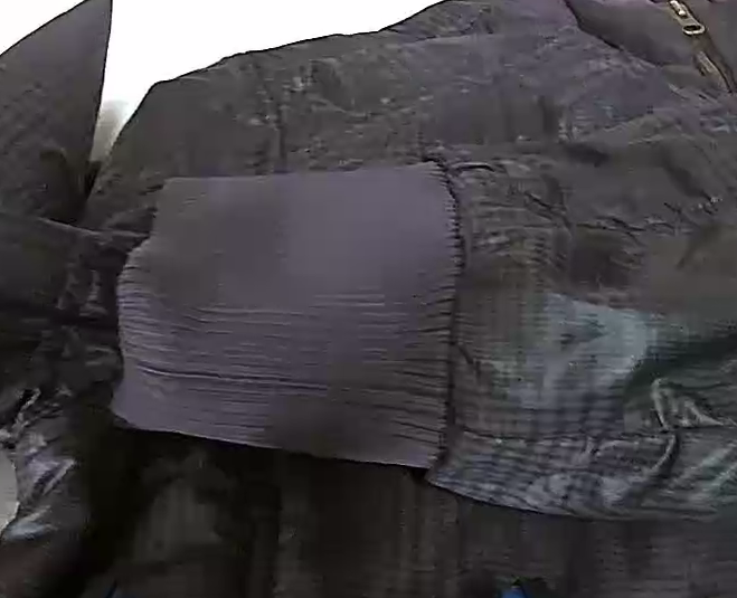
Q1. Which lies at a shorter distance from the camera: the surface at (36, 108) or the surface at (255, 394)?
A1. surface at (255, 394)

Q2. What is the distance between the camera and the surface at (497, 258), in millimeters? Roughly is fine. Number only.
A2. 136

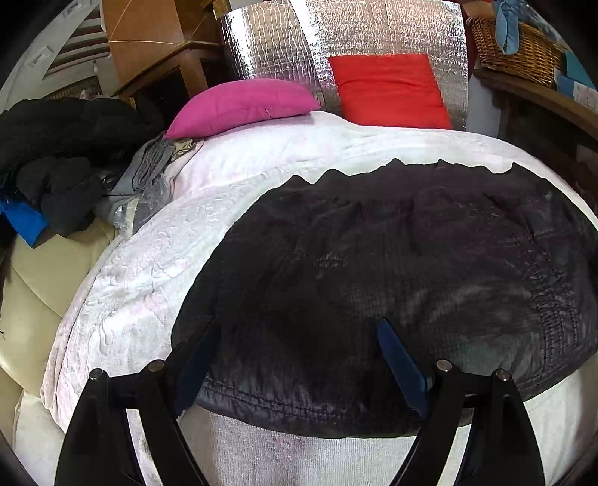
Q3. Which lies at a shorter distance from the camera: the surface at (409, 268) or the surface at (308, 426)?
A3. surface at (308, 426)

Q4. What is the distance between the camera and the surface at (312, 426), in millimeters? Roughly is fine. Number only.
A4. 89

